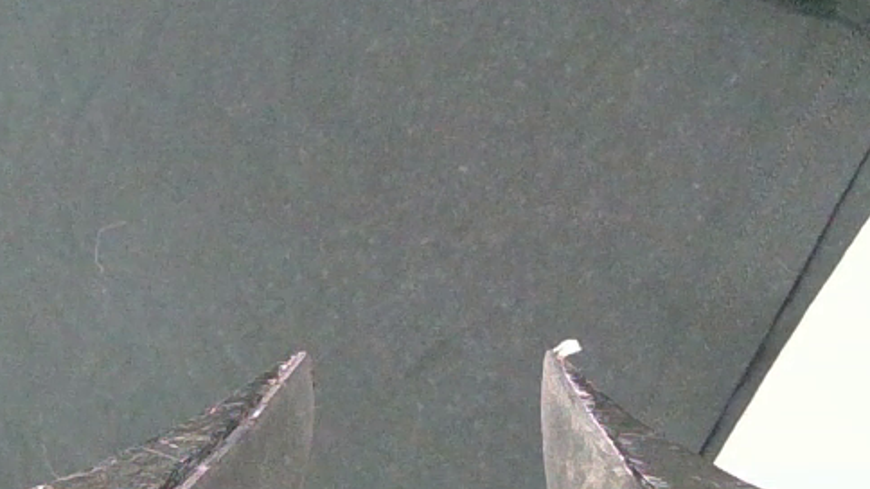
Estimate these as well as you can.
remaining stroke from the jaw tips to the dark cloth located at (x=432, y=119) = 138 millimeters.
